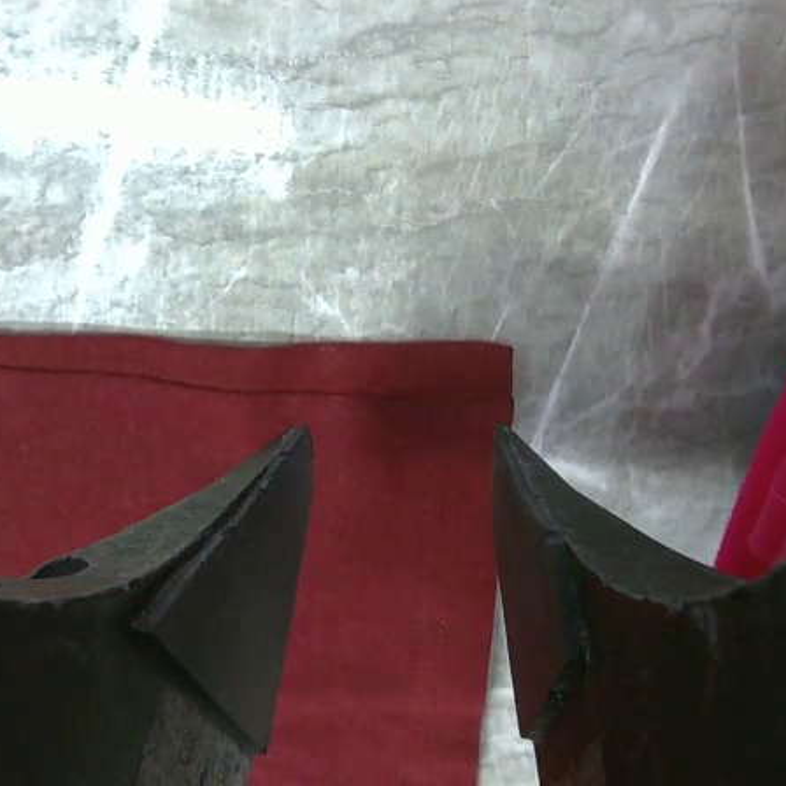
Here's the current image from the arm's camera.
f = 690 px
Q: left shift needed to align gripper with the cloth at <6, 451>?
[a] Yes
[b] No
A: a
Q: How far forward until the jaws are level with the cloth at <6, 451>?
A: 0.015m
